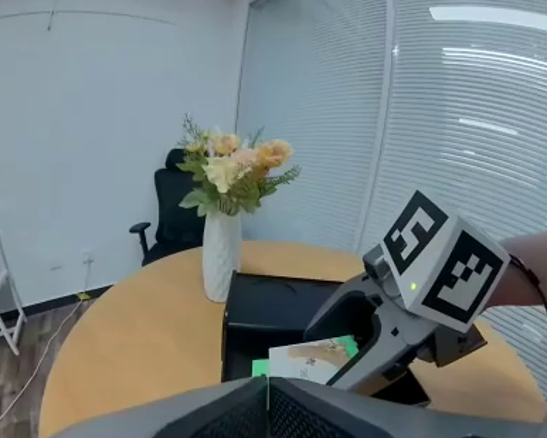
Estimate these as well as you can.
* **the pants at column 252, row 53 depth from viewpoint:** Can't see any pants
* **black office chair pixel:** column 166, row 210
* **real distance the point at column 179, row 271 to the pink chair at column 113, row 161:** Not found
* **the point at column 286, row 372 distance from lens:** 181 millimetres
